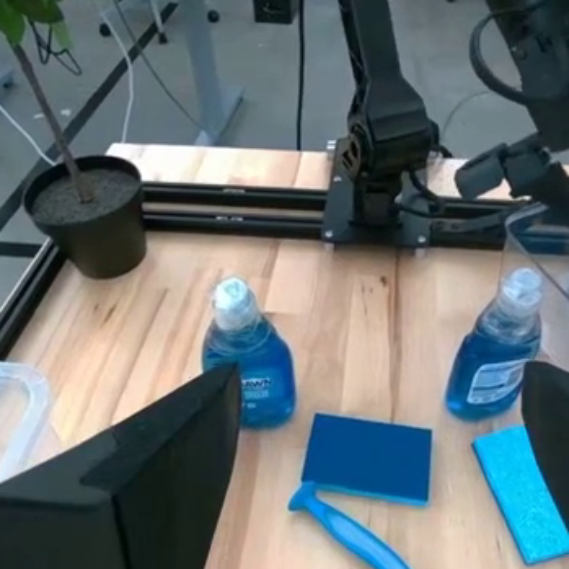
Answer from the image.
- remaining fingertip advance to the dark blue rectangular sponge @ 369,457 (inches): 10.9
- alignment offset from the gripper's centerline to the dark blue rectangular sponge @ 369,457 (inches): right: 0.6; down: 8.8
